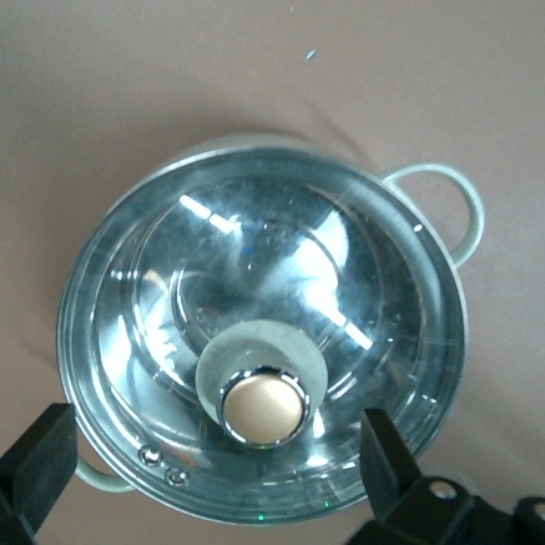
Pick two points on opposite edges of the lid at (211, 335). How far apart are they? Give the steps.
Physical size ≈ 23.6 cm
Endpoints: (59, 335), (465, 335)
Apparent size = 465 - 59 = 406 px
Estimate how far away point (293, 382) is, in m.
0.228
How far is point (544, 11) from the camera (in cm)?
36.2
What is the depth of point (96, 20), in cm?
36.1
